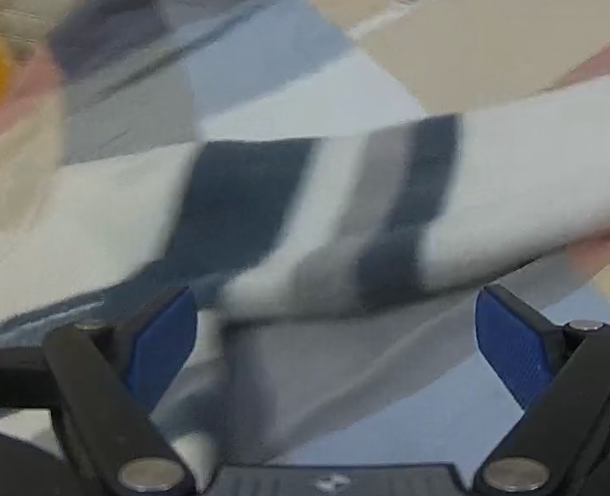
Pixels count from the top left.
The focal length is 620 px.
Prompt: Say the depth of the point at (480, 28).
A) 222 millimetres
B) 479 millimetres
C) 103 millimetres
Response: B) 479 millimetres

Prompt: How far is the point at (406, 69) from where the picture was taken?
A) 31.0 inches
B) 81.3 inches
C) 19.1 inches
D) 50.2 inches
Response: C) 19.1 inches

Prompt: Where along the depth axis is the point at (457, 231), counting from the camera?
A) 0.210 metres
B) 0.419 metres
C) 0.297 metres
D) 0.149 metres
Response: C) 0.297 metres

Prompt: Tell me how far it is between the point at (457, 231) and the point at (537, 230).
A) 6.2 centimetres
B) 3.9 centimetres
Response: B) 3.9 centimetres

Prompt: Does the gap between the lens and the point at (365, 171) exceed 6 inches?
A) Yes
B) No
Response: A) Yes

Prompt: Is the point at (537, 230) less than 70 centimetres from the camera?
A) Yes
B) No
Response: A) Yes

